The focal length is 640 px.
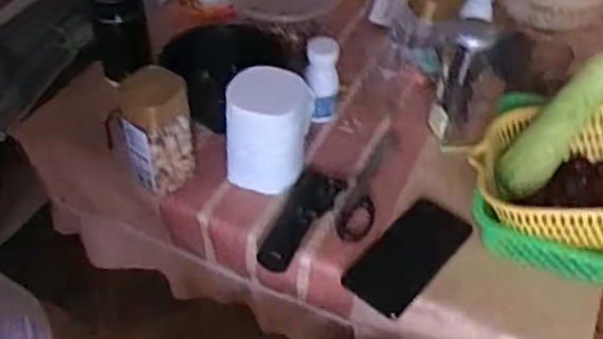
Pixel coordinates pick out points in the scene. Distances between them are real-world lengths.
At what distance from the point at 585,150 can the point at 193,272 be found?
511mm

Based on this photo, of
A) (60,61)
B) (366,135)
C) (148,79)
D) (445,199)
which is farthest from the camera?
(60,61)

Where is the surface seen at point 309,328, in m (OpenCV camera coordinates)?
(0.010, 0.206, 0.824)

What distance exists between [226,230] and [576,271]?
38.9cm

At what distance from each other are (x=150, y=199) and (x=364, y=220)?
265mm

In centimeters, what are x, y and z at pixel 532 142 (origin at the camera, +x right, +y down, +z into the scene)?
(25.6, -3.0, 70.7)

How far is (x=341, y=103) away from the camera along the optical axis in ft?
2.960

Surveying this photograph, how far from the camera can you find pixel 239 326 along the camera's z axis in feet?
3.553

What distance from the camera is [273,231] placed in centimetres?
72.6

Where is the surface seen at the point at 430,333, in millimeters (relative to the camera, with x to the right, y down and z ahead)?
(141, 179, 697)

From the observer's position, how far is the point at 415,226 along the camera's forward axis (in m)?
0.849

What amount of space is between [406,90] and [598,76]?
0.266 metres

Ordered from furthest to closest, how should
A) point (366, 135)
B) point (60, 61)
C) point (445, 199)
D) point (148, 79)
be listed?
1. point (60, 61)
2. point (366, 135)
3. point (445, 199)
4. point (148, 79)

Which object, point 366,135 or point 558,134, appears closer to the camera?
point 558,134

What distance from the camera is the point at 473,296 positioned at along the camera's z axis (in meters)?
0.699

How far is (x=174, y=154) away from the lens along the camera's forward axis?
0.733 meters

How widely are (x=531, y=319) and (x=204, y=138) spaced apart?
45.7 centimetres

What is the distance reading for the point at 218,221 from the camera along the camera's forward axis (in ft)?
2.459

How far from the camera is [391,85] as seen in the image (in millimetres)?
907

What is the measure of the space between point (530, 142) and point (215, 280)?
0.423 m

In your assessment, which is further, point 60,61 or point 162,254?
point 60,61

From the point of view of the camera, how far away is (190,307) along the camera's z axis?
43.02 inches

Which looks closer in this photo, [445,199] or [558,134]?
[558,134]
